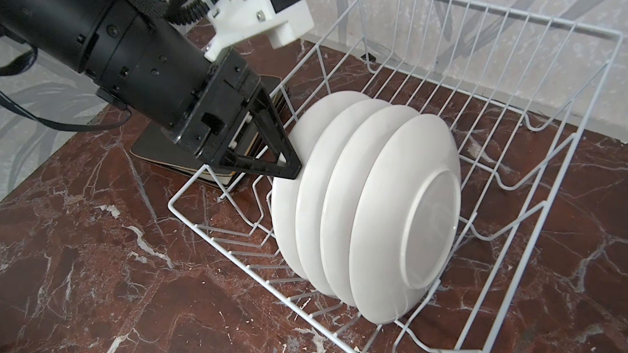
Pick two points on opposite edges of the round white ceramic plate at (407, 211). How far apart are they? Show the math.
Physical size ≈ 18.8 cm
Opposite edges: (380, 323), (432, 114)
Size in the image = √((432 − 380)² + (323 − 114)²) = 215 px
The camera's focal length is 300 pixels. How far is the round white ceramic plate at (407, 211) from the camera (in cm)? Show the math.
Distance = focal length × physical size / size in the image = 300 × 18.8 / 215 = 26.2 cm
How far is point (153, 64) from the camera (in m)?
0.182
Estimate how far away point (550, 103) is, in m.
0.467
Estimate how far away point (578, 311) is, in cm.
33.0
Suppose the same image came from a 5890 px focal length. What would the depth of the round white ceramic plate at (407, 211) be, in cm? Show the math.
Distance = focal length × physical size / size in the image = 5890 × 18.8 / 215 = 515.0 cm
